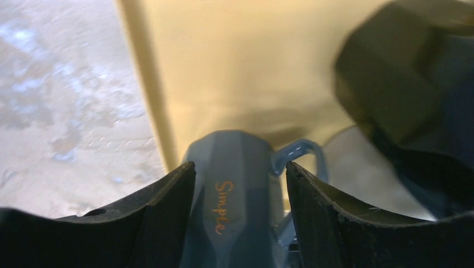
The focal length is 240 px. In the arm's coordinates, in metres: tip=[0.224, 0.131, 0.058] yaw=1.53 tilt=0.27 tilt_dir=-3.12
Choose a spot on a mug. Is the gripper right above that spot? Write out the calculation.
Mug: at (237, 237)
Going straight down, the gripper lands at: (238, 180)
Offset right in the image: about 0.000 m
Offset up in the image: about -0.006 m
Image right, in the arm's axes = (cos(yaw), sin(yaw)) = (cos(1.53), sin(1.53)) = (0.041, 0.999)
Image up, in the arm's axes = (-sin(yaw), cos(yaw)) = (-0.999, 0.041)
Move = offset right * image right + offset up * image up = 0.000 * (0.041, 0.999) + (-0.006) * (-0.999, 0.041) = (0.006, 0.000) m
Target = tip + move = (0.224, 0.131) + (0.006, 0.000) = (0.230, 0.131) m
Length of the move = sqrt(0.006^2 + 0.000^2) = 0.006 m
Lined up (within 0.02 m)? 0.006 < 0.02, so yes
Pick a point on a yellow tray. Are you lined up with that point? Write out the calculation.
Yellow tray: at (236, 57)
Going straight down, the gripper lands at: (238, 180)
Offset right in the image: about -0.003 m
Offset up in the image: about 0.063 m
Image right, in the arm's axes = (cos(yaw), sin(yaw)) = (cos(1.53), sin(1.53)) = (0.041, 0.999)
Image up, in the arm's axes = (-sin(yaw), cos(yaw)) = (-0.999, 0.041)
Move = offset right * image right + offset up * image up = -0.003 * (0.041, 0.999) + 0.063 * (-0.999, 0.041) = (-0.063, 0.000) m
Target = tip + move = (0.224, 0.131) + (-0.063, 0.000) = (0.161, 0.131) m
Length of the move = sqrt((-0.063)^2 + 0.000^2) = 0.063 m
Lined up (within 0.02 m)? 0.063 >= 0.02, so no
